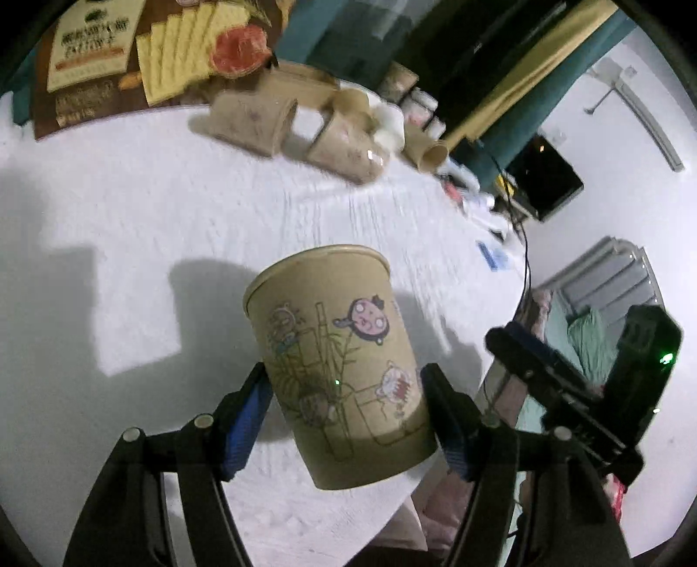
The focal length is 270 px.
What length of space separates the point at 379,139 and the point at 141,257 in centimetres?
39.4

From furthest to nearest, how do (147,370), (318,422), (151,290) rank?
(151,290)
(147,370)
(318,422)

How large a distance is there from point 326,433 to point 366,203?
10.69 inches

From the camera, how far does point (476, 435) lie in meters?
0.066

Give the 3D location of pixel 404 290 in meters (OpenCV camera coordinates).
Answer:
(0.058, -0.007, 0.257)

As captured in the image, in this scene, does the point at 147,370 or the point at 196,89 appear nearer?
the point at 147,370

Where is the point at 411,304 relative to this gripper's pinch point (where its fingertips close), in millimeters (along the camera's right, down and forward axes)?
(64, -28, 122)

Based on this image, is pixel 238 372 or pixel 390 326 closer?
pixel 390 326

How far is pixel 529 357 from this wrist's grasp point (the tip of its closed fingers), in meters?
0.113

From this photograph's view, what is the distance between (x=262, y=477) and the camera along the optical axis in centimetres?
12.0

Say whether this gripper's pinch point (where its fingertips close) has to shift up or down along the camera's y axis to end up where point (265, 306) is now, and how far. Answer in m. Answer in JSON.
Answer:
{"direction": "up", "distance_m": 0.031}

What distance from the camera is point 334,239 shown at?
0.801 feet

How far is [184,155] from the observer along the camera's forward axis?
205 mm

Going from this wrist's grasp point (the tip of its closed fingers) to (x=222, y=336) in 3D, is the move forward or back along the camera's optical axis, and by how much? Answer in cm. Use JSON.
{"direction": "forward", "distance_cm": 2.1}

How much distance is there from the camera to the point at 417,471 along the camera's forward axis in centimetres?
16.7

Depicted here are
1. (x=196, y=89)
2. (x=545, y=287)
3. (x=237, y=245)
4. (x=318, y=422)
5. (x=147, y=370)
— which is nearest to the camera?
(x=318, y=422)

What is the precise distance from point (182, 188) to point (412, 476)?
0.979ft

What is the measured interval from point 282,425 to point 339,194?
23.9 cm

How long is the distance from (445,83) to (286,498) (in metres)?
1.274

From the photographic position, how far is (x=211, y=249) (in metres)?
0.176

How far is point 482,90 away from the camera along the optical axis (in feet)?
2.292

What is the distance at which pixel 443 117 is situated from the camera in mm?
871

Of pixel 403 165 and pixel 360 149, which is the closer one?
pixel 360 149

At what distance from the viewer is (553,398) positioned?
4.27 inches

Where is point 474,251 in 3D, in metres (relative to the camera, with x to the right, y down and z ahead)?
(0.206, -0.072, 0.388)

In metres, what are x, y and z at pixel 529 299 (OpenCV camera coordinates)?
(1.383, 0.016, 1.664)

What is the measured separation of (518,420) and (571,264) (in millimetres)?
1633
